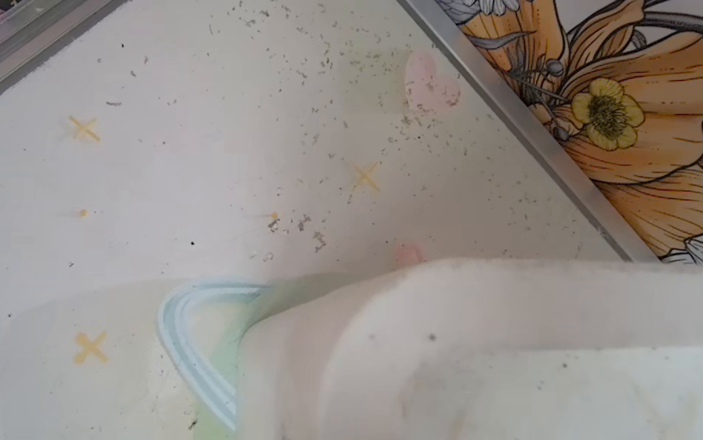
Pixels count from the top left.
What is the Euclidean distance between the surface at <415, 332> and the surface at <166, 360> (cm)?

28.0

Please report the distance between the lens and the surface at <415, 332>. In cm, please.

8.3

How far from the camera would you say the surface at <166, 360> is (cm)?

32.0

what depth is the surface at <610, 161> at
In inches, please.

16.6

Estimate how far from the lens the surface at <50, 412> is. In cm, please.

30.0

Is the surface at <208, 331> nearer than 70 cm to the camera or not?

yes

